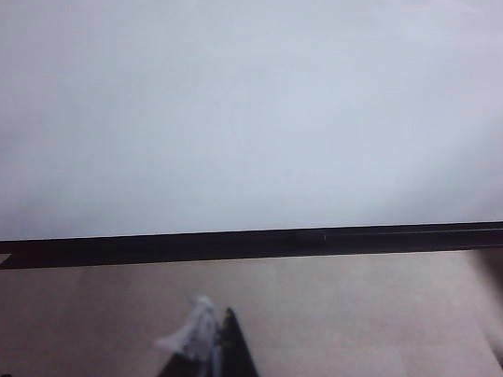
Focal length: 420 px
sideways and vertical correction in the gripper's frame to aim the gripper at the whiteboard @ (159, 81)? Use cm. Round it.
Left by 8 cm, down by 5 cm
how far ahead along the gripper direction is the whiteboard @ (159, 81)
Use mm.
305 mm
